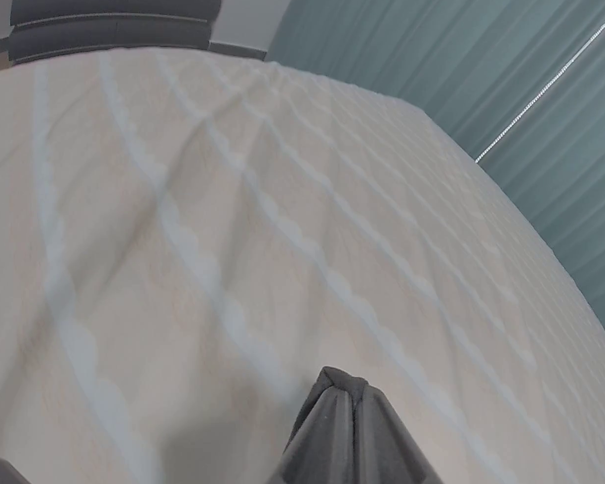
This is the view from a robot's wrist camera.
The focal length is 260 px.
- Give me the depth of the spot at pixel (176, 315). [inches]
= 4.9
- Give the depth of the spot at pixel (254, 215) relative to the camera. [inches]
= 7.4
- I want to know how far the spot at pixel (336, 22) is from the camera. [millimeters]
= 1305
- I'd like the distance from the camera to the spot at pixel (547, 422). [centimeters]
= 16.1
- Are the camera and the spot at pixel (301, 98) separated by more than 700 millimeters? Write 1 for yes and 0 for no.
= 0
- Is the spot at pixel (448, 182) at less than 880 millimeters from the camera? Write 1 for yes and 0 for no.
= 1
